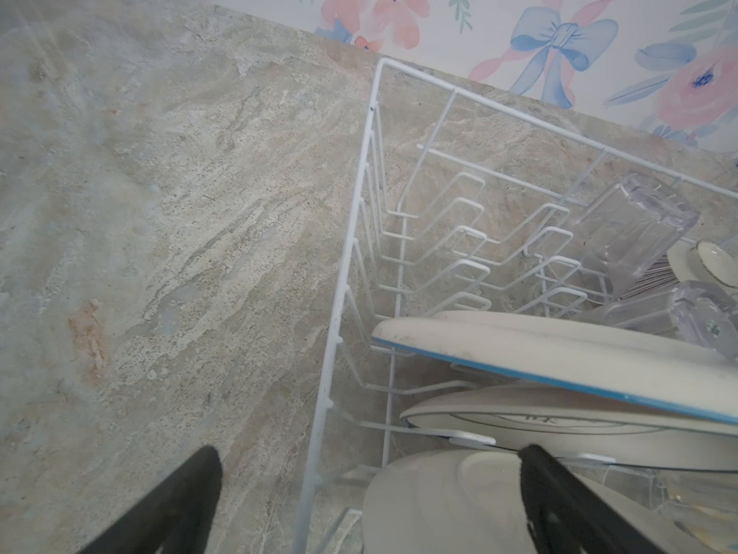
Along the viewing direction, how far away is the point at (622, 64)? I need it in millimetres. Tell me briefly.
Estimated at 465 millimeters.
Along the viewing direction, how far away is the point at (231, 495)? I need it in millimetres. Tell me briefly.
Estimated at 195 millimeters.
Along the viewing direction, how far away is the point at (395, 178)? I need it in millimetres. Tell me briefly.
Estimated at 346 millimeters.
